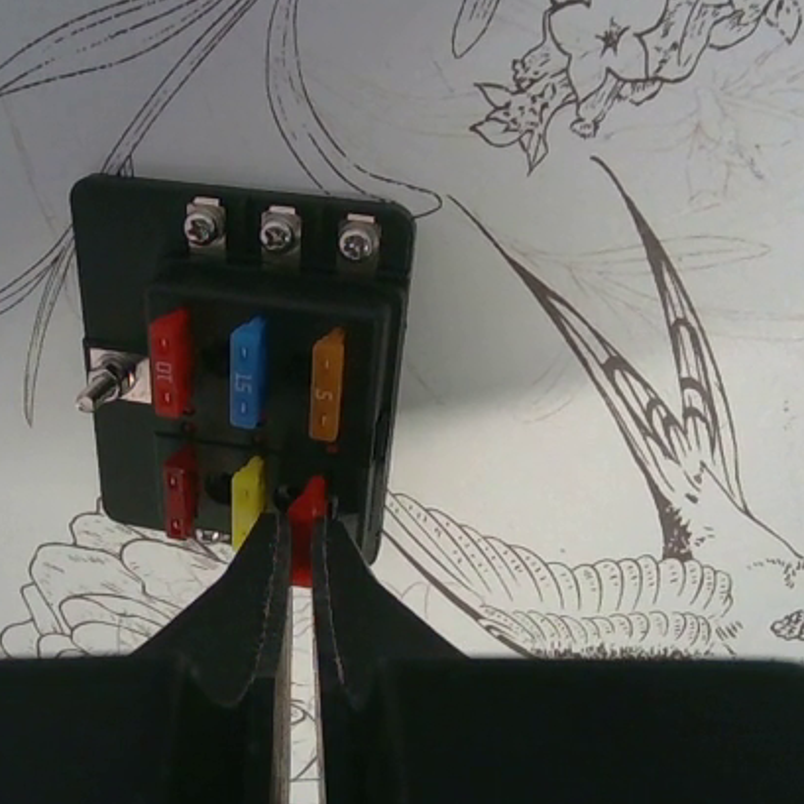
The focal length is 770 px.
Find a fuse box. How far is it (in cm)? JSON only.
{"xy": [244, 309], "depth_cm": 14.2}
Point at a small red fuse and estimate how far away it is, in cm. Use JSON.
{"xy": [309, 506], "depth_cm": 14.9}
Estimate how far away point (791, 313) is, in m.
0.140
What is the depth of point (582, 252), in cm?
14.3
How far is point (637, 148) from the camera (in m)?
0.133
